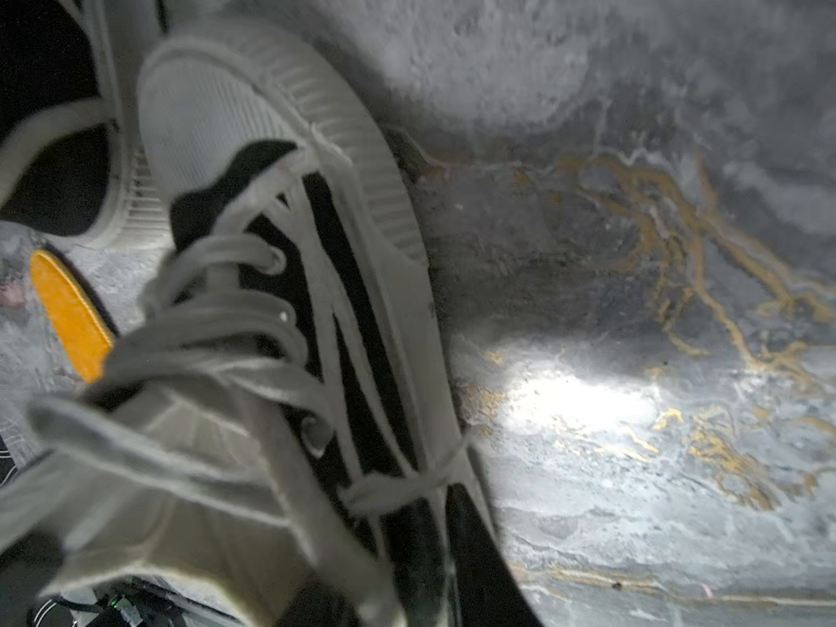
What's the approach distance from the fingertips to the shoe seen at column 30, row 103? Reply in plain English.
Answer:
To be level with the shoe seen at column 30, row 103, the gripper must still advance 8.7 centimeters.
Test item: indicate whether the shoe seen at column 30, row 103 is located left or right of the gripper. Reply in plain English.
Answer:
With the gripper as reference, the shoe seen at column 30, row 103 sits to the left.
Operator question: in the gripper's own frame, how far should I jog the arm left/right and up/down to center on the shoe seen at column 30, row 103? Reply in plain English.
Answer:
The sideways and vertical offset from the gripper's axis to the shoe seen at column 30, row 103 is 14.5 centimeters to the left and 9.3 centimeters up.
